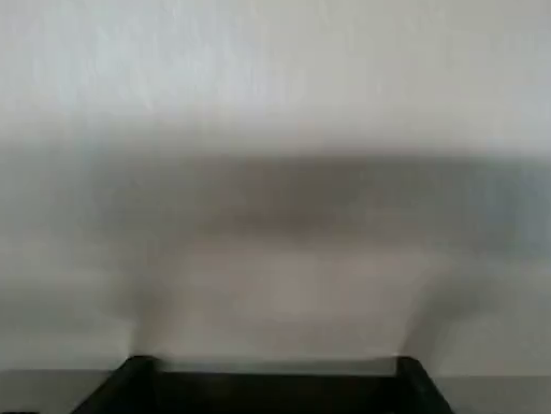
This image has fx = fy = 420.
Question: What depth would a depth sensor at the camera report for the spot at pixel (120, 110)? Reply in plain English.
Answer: Close to 13.1cm.

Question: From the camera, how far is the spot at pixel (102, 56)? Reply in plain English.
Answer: 12.9cm, roughly.

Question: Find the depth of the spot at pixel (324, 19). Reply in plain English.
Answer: 12.4cm from the camera.

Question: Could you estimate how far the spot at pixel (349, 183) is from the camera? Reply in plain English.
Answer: Looks like 13.1cm.

